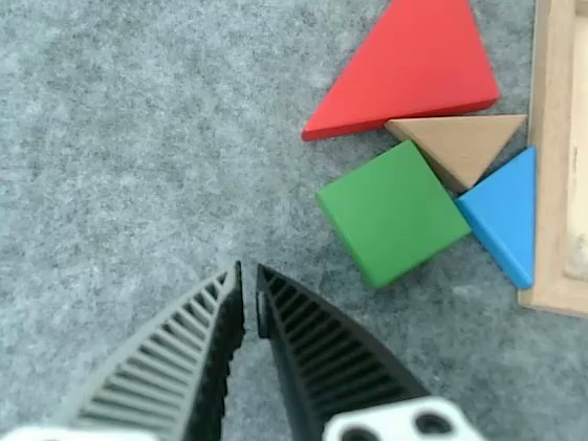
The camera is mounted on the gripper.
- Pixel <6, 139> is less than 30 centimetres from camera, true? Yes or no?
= Yes.
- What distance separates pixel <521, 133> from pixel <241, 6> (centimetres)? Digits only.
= 11.1
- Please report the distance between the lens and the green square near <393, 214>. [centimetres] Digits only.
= 15.6
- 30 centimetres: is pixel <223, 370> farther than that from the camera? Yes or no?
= No.
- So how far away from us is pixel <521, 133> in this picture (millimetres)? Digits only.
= 174
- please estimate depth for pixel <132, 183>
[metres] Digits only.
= 0.161
